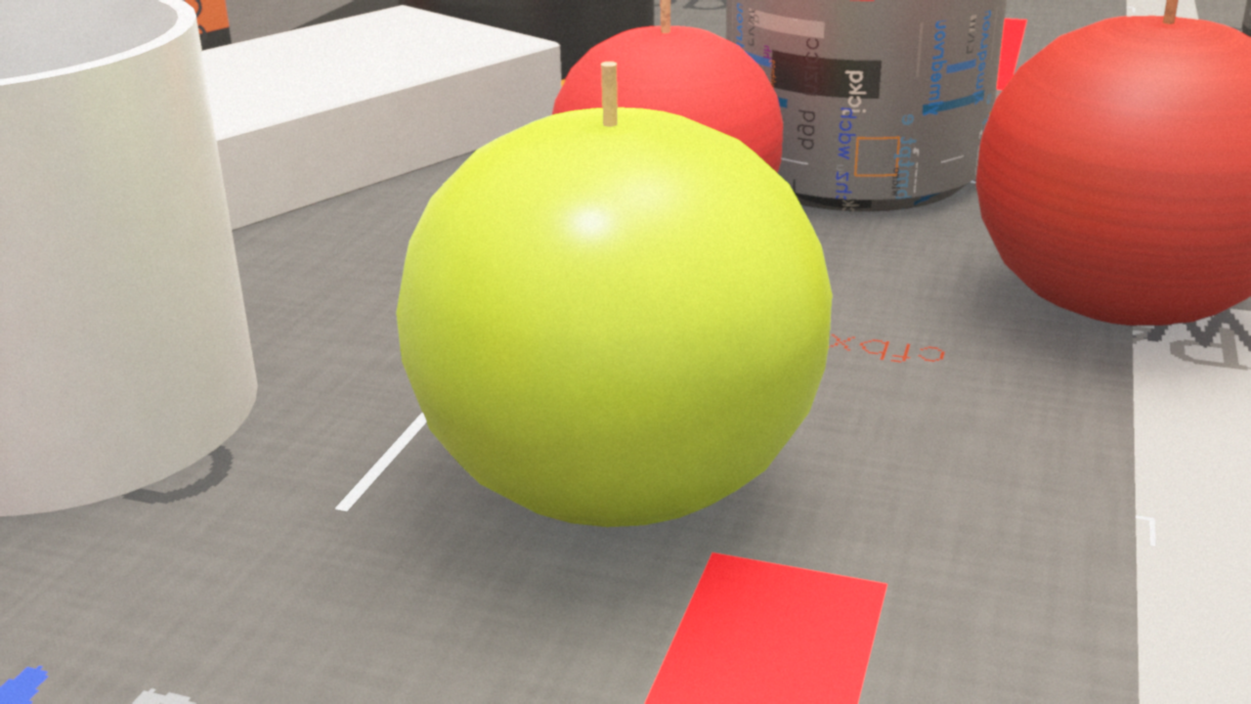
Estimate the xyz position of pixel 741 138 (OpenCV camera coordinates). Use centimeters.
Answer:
(2.8, -5.1, 32.0)

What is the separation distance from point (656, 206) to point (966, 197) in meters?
0.20

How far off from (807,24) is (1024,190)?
0.291ft

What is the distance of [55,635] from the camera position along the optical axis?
0.22m

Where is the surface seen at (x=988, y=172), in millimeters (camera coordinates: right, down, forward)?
(81, -40, 296)

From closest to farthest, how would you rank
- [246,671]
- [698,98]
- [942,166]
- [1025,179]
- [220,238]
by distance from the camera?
[246,671]
[220,238]
[1025,179]
[698,98]
[942,166]

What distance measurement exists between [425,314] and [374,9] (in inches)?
16.44

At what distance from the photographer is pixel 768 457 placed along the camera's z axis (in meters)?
0.22

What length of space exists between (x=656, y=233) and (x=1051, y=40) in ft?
1.25

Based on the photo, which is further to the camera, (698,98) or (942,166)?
(942,166)

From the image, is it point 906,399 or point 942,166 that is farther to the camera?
point 942,166

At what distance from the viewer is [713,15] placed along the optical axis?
57.5 centimetres

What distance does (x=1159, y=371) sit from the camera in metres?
0.29

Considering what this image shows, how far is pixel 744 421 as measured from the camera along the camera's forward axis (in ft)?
0.69

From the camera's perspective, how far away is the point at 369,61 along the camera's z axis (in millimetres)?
418

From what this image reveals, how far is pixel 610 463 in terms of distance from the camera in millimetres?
207

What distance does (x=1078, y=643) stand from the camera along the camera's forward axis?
0.21 m

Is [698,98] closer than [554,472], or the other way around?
[554,472]

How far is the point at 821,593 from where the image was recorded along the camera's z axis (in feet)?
0.73

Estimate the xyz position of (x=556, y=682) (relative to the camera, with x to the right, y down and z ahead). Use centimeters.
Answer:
(-1.1, 5.1, 20.4)

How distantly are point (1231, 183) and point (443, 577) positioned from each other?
6.79 inches

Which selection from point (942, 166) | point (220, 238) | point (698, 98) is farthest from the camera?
point (942, 166)

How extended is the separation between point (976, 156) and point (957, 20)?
44 millimetres
